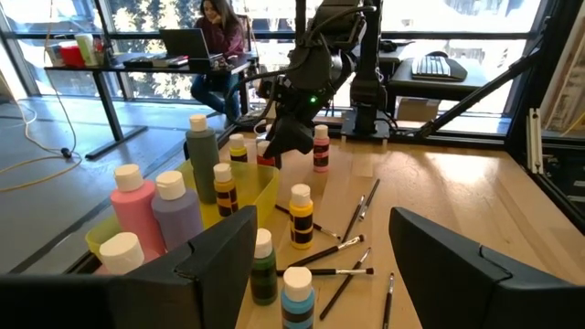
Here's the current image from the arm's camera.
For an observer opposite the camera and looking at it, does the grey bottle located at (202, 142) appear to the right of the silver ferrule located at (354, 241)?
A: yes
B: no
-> A
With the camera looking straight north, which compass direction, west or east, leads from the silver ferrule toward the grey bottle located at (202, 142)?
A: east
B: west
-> B
